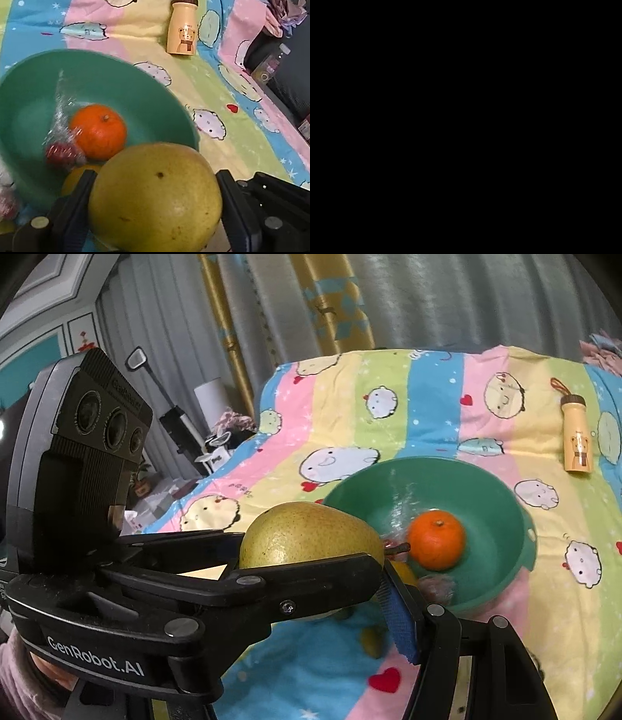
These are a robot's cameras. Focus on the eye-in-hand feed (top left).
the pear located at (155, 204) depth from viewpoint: 8.5 centimeters
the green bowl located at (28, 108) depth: 25.1 centimeters
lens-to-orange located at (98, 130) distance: 24.2 centimeters
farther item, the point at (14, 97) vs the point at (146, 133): the point at (146, 133)
